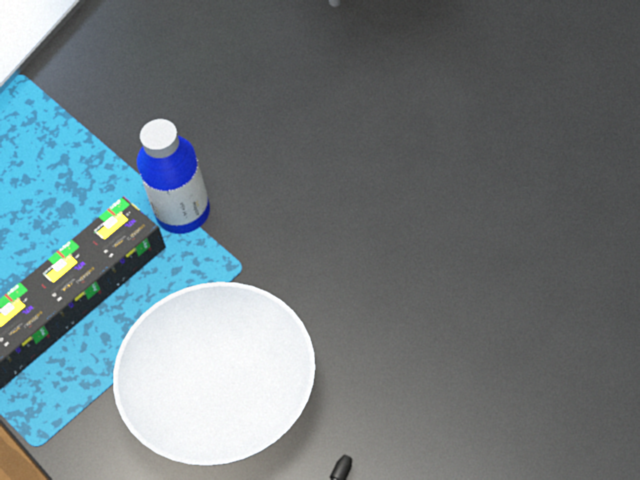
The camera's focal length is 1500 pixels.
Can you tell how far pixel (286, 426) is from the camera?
1.16 m
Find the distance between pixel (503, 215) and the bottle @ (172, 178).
0.29 m
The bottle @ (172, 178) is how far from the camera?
1.25 m
